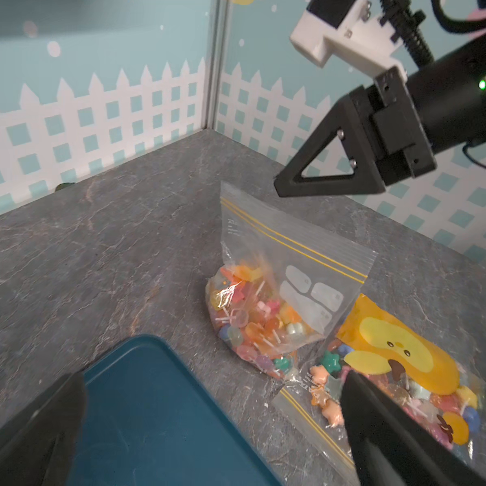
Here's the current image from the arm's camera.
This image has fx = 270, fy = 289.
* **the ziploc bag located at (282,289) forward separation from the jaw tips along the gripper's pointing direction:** 0.173 metres
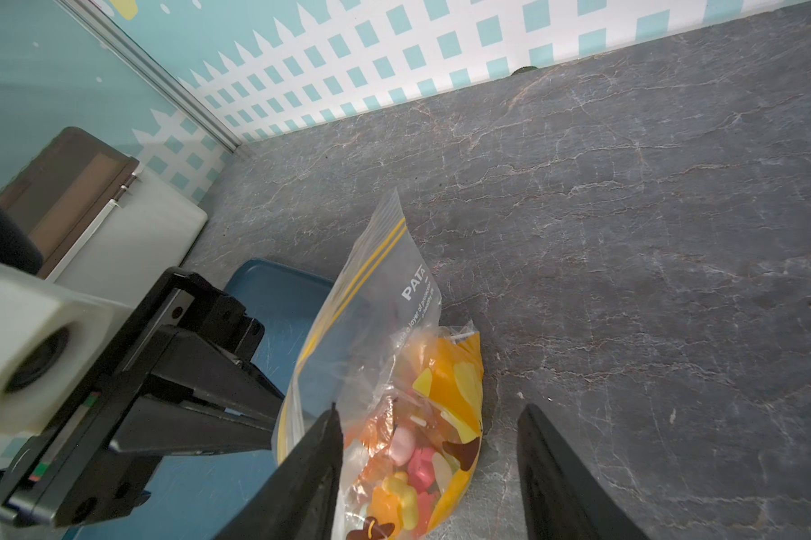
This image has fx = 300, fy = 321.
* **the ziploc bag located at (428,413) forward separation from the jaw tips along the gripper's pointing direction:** 0.055 metres
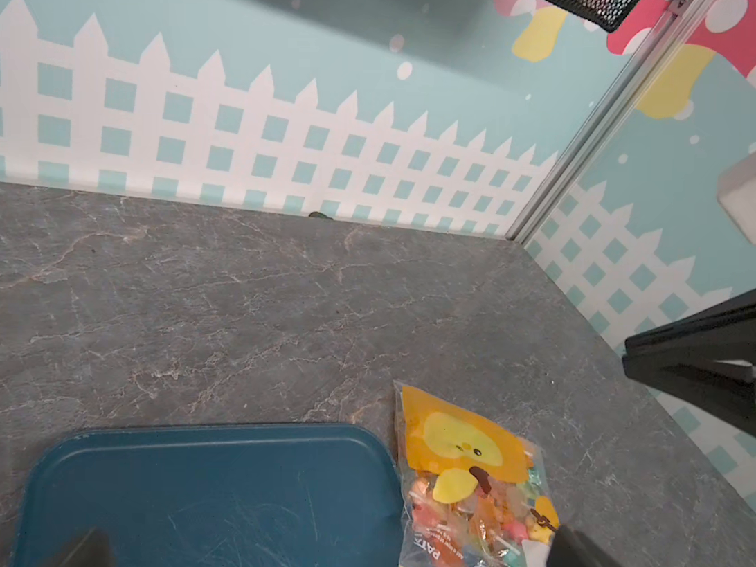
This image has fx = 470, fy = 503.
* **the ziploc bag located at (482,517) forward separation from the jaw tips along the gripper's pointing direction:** 0.198 metres
